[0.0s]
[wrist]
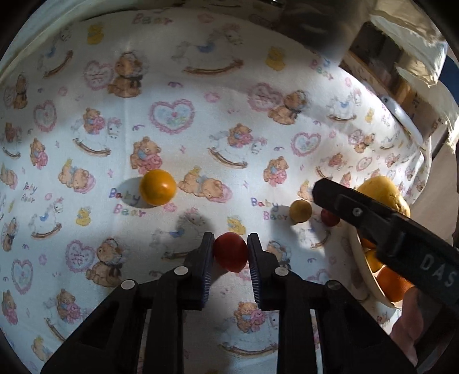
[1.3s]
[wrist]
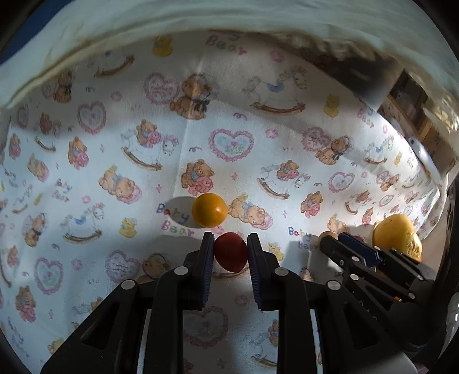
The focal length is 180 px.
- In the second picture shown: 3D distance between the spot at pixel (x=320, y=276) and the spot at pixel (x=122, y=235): 7.4 inches
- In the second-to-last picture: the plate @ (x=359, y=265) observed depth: 5.2 inches
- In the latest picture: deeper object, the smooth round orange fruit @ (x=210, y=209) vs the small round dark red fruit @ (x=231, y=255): the smooth round orange fruit
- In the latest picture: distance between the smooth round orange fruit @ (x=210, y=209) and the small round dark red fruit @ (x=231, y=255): 1.7 inches
